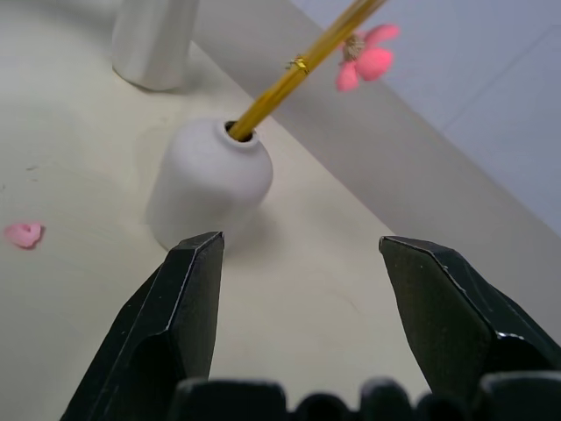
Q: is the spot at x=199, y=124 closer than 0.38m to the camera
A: Yes.
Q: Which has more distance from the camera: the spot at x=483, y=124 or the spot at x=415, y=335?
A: The spot at x=483, y=124.
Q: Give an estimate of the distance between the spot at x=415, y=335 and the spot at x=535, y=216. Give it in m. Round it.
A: ~0.74m.
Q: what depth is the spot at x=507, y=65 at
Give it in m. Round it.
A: ~0.60m.
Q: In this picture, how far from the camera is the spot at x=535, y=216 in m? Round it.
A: ~0.66m.
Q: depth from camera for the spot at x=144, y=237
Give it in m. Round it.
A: ~0.25m.
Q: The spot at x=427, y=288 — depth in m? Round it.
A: ~0.08m.
